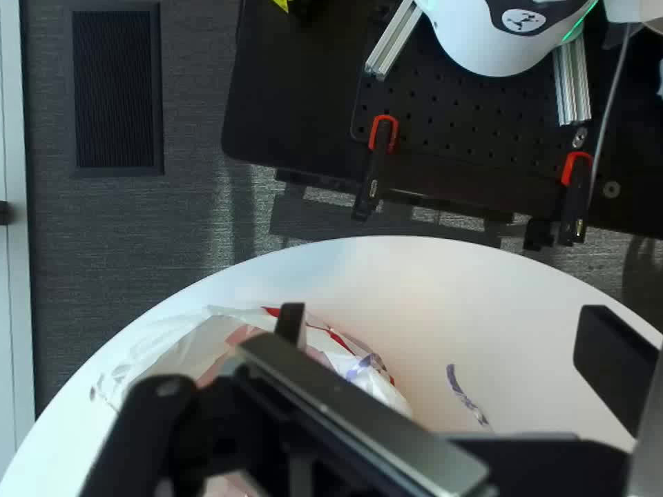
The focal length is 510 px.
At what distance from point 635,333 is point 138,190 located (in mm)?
1392

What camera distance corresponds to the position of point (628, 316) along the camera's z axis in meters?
0.586

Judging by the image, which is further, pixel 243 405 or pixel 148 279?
pixel 148 279

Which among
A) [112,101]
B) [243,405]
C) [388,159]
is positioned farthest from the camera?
[112,101]

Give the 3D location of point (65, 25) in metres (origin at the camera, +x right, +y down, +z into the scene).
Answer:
(-0.699, -0.588, 1.360)

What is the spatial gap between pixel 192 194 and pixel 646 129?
1087 mm

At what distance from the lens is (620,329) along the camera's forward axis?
5.44 inches

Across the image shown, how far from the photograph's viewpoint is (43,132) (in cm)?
136.6

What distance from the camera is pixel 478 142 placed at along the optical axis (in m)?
0.581

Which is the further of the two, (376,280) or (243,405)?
(376,280)

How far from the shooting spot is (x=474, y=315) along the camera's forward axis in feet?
1.943

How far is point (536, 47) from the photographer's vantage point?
51.0cm

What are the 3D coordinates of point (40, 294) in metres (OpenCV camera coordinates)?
(-0.789, 0.125, 1.402)

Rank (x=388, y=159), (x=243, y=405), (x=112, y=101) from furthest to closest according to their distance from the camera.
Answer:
1. (x=112, y=101)
2. (x=388, y=159)
3. (x=243, y=405)

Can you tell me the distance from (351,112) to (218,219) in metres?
0.860

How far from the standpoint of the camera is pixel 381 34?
23.16 inches

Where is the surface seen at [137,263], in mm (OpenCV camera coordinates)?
(-526, 41, 1393)

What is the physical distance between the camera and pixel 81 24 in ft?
4.457

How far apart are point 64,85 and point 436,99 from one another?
1164mm

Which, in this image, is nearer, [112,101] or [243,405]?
[243,405]

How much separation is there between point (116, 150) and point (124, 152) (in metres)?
0.022

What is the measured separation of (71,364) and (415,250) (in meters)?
1.185

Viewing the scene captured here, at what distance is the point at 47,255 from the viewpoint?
4.572ft
